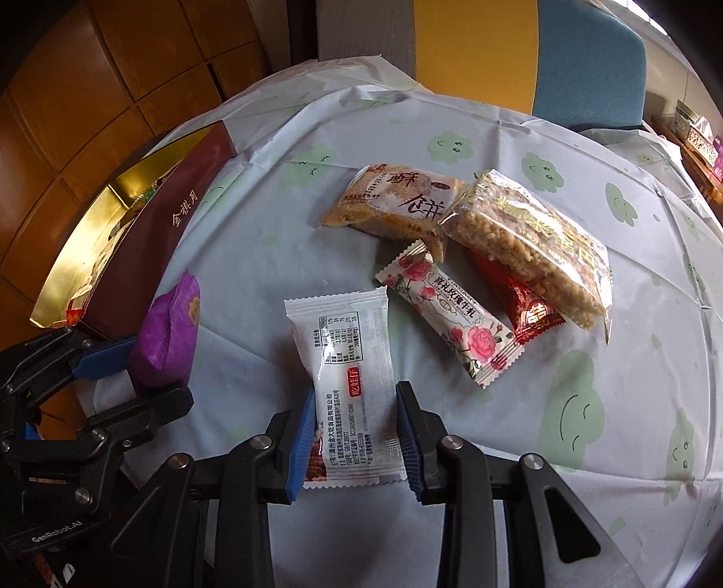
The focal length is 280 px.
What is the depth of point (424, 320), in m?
0.14
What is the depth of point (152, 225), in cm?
17.0
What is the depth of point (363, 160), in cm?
21.6
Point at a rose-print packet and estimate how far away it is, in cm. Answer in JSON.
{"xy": [483, 343], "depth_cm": 12.0}
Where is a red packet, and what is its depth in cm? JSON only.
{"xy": [531, 315], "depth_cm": 12.1}
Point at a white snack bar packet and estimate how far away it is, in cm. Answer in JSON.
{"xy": [340, 331], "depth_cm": 12.3}
